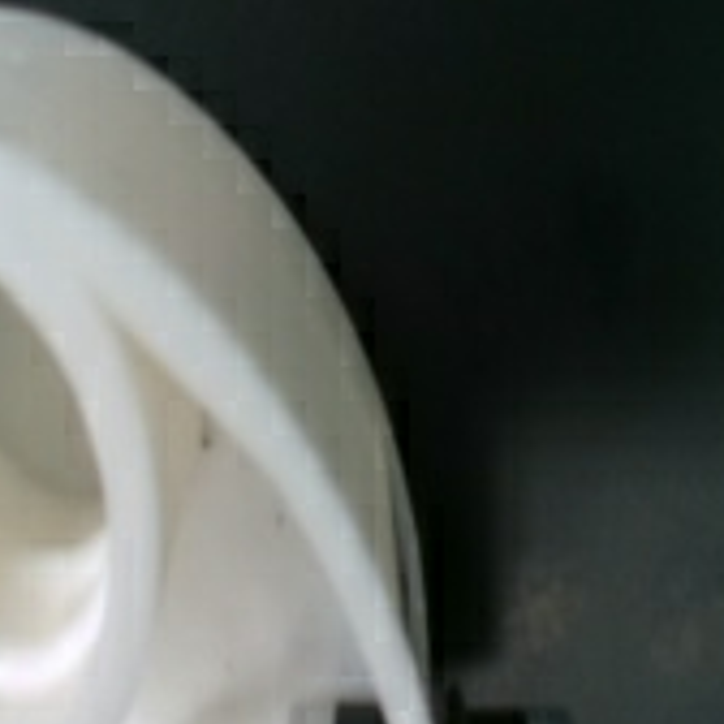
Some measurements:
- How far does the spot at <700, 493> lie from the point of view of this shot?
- approximately 0.090 m
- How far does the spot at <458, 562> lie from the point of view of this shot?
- approximately 0.090 m
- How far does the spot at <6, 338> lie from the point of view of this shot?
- approximately 0.069 m
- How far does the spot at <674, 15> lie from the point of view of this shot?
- approximately 0.078 m
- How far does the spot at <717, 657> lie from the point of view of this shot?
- approximately 0.094 m
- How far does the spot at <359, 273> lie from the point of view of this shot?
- approximately 0.083 m
